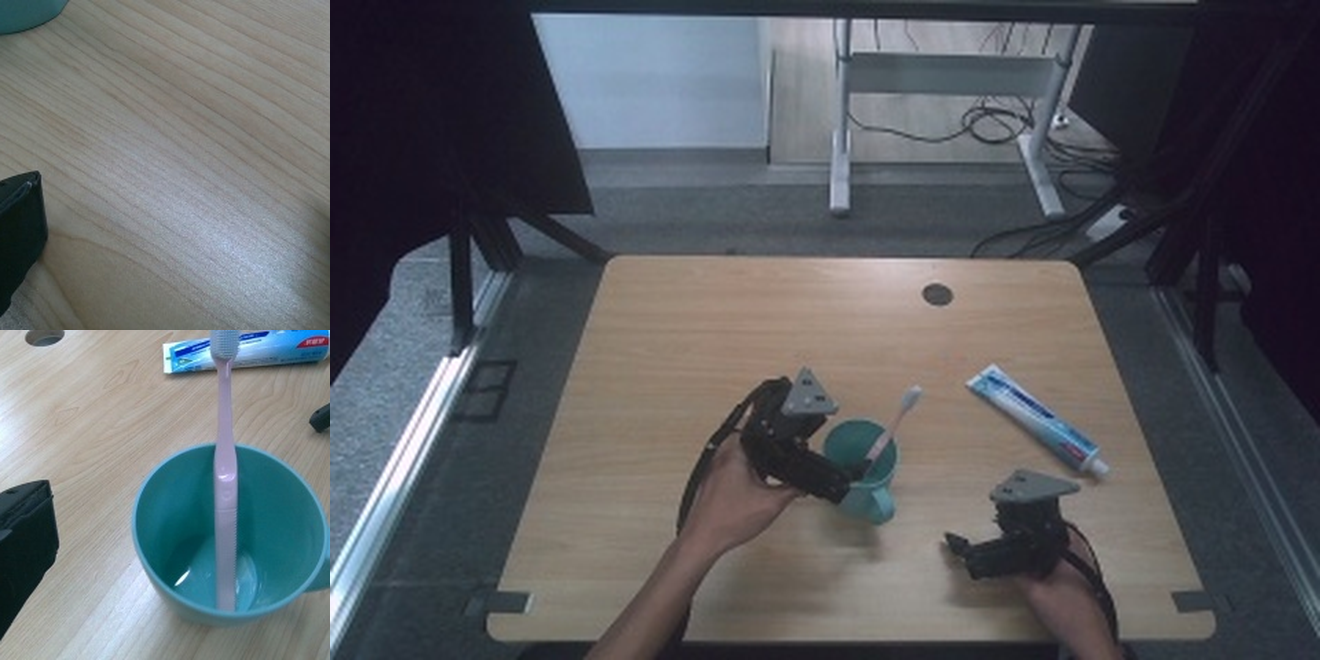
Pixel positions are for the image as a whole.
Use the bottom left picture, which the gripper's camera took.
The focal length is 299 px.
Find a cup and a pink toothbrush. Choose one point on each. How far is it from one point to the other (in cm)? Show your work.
Cup: pixel (279, 525), depth ~ 17.4 cm
Pink toothbrush: pixel (226, 488), depth ~ 15.4 cm
Difference across the image ~ 4.0 cm
Depth difference = 17.4 - 15.4 = 2.0 cm
Straight-line distance = sqrt(difference across the image**2 + depth difference**2) = sqrt(4.0**2 + 2.0**2) = 4.5 cm
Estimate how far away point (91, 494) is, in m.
0.255
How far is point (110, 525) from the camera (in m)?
0.240
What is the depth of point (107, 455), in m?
0.276
